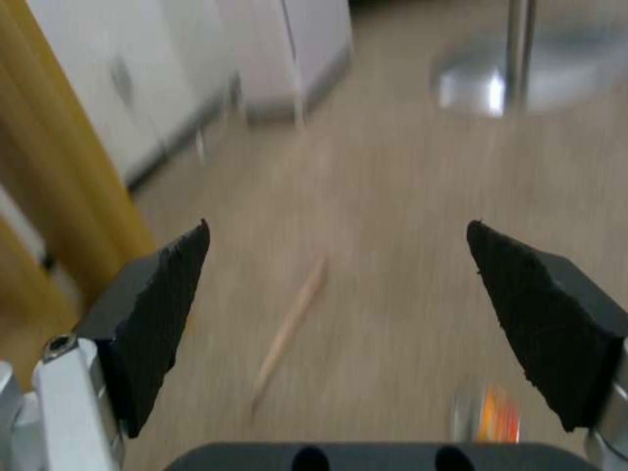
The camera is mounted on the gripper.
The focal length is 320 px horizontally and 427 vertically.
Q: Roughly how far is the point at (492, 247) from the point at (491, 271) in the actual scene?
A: Best guess: 0.7 cm.
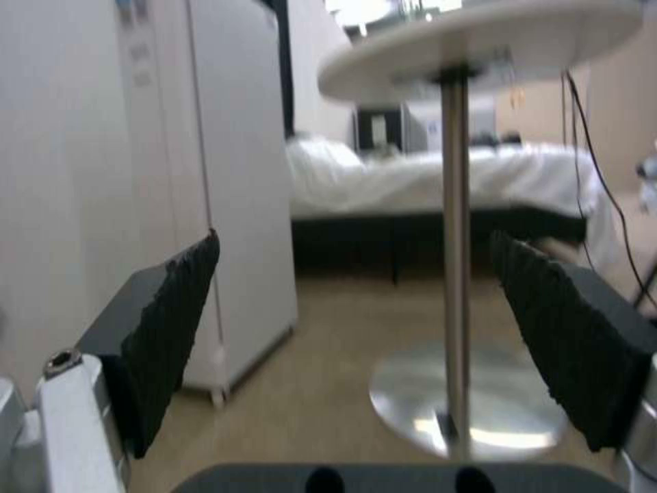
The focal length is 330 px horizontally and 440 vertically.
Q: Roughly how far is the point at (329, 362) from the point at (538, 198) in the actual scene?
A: Best guess: 119.5 cm.
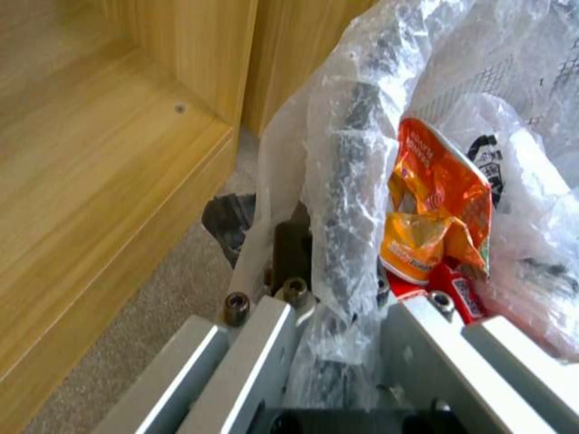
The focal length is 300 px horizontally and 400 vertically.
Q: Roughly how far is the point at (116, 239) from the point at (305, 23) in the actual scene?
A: Best guess: 32.8 cm.
